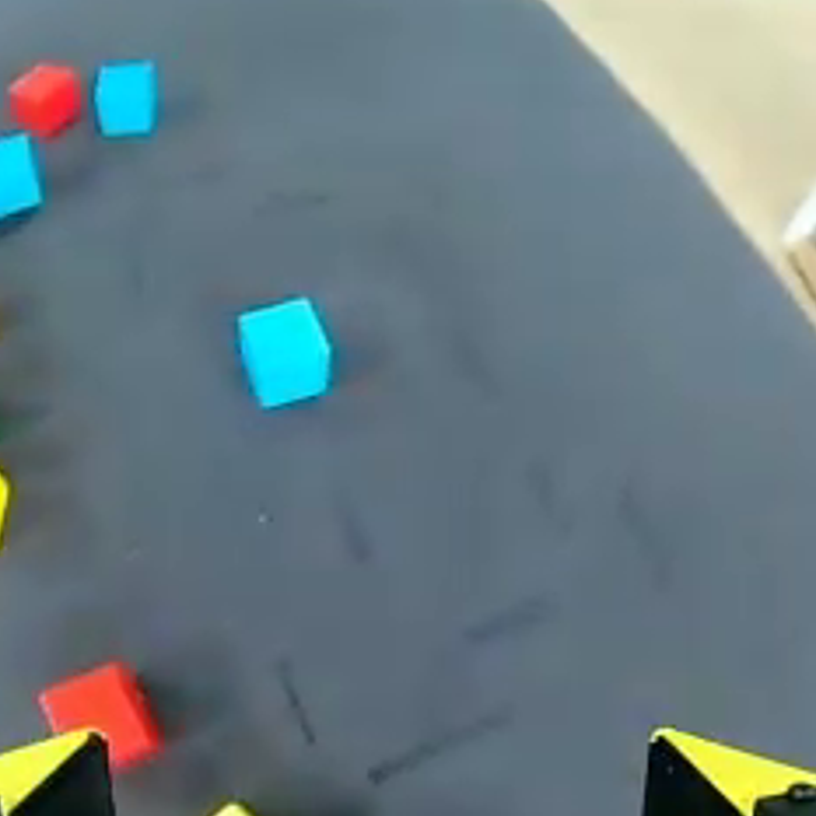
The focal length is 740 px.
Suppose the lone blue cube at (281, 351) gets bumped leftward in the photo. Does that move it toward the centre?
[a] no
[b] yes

a

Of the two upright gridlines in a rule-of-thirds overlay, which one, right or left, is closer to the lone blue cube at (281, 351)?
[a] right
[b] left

b

